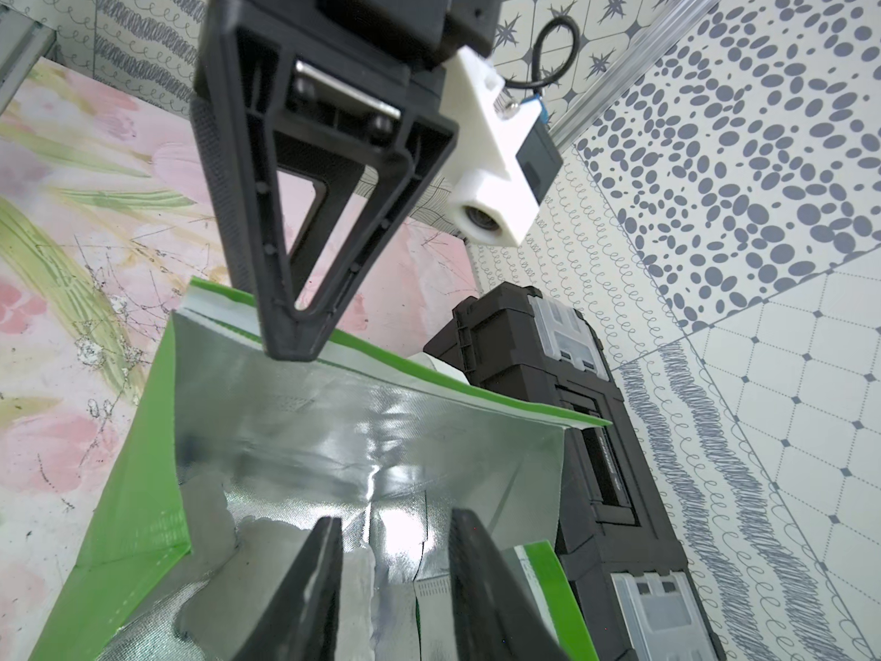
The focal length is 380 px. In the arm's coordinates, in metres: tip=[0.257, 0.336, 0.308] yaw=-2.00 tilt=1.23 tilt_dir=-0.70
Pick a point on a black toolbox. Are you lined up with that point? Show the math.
Black toolbox: at (526, 351)
Where the gripper would land, going straight down: (159, 602)
Offset right in the picture ≈ 0.258 m
Offset up in the picture ≈ 0.214 m
Picture right, in the arm's axes = (cos(yaw), sin(yaw)) = (cos(-2.00), sin(-2.00)) = (-0.416, -0.909)
Picture up, in the arm's axes = (-sin(yaw), cos(yaw)) = (0.909, -0.416)
Move = offset right · picture right + offset up · picture up = 0.258 · (-0.416, -0.909) + 0.214 · (0.909, -0.416) = (0.087, -0.324) m
New position = tip + move = (0.257, 0.336) + (0.087, -0.324) = (0.344, 0.012) m
Distance to move = √(0.087² + (-0.324)²) = 0.335 m
Lined up (within 0.02 m)? 0.335 ≥ 0.02, so no
